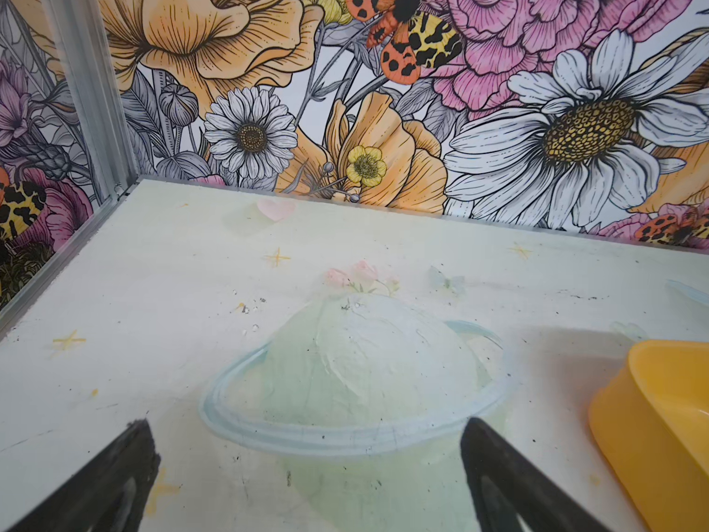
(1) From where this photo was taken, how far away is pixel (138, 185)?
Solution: 15.2 inches
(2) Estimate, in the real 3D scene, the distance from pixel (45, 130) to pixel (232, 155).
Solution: 8.5 inches
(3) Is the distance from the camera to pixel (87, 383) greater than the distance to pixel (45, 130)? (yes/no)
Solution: no
